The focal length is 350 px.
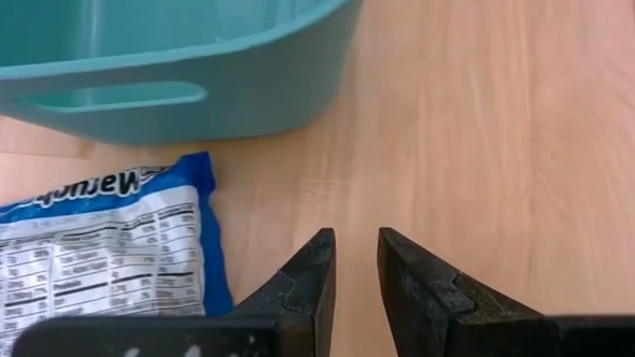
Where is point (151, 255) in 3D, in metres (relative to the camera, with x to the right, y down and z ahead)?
(-0.055, 0.026, 0.116)

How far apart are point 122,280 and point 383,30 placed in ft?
0.475

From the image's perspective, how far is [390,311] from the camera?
0.091 m

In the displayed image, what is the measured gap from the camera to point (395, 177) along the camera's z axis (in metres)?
0.141

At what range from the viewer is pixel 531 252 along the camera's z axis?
0.130m

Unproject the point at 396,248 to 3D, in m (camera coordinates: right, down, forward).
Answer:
(0.020, 0.018, 0.087)

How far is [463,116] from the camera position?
0.478 feet

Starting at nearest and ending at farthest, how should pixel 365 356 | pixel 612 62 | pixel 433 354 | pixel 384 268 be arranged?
1. pixel 433 354
2. pixel 384 268
3. pixel 365 356
4. pixel 612 62

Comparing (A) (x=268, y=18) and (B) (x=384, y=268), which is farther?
(A) (x=268, y=18)

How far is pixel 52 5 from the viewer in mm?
158

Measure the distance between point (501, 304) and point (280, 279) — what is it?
42mm

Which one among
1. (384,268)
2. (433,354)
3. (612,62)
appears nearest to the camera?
(433,354)

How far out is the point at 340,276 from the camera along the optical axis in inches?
5.24

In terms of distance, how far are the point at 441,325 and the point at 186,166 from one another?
105 mm

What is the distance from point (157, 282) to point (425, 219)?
9.9 cm

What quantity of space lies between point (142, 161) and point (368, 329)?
0.118 meters

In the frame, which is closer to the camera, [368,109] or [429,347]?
[429,347]

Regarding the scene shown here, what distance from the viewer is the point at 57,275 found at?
0.377ft

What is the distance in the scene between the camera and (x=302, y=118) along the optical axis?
0.136 m

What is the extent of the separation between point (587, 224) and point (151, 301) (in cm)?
16.0

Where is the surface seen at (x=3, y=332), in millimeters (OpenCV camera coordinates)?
(-98, 48, 109)

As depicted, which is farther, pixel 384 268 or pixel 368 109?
pixel 368 109

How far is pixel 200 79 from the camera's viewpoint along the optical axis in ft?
0.265
